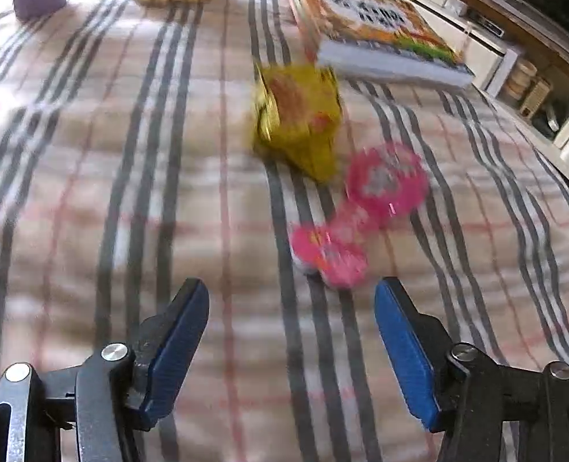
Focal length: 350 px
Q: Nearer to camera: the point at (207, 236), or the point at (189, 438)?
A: The point at (189, 438).
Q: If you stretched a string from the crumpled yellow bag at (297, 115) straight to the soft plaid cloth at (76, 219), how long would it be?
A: ~116 mm.
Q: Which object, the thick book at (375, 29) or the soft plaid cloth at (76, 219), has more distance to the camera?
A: The thick book.
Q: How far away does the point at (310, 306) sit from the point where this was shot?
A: ~151 mm.
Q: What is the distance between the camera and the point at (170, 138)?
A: ~185 mm.
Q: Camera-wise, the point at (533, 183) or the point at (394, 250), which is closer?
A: The point at (394, 250).
